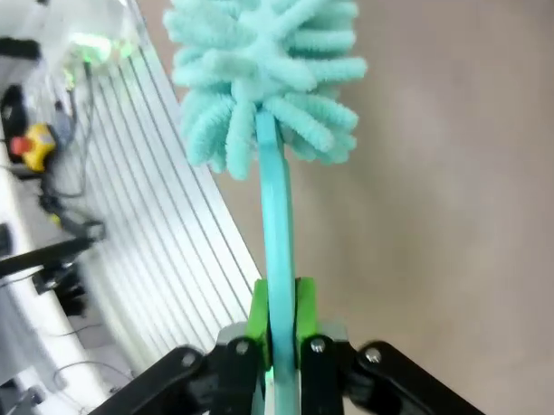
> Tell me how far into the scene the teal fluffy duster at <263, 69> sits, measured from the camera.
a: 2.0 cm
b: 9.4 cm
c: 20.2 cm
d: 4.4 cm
b
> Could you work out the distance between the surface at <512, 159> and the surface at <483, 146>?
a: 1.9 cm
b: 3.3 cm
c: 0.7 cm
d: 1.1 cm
b
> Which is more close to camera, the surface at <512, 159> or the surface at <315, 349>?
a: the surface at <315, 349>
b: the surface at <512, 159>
a
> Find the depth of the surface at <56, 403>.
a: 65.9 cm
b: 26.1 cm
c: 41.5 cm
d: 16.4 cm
a
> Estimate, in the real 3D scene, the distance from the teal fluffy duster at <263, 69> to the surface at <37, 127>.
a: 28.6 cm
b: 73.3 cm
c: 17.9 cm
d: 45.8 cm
b
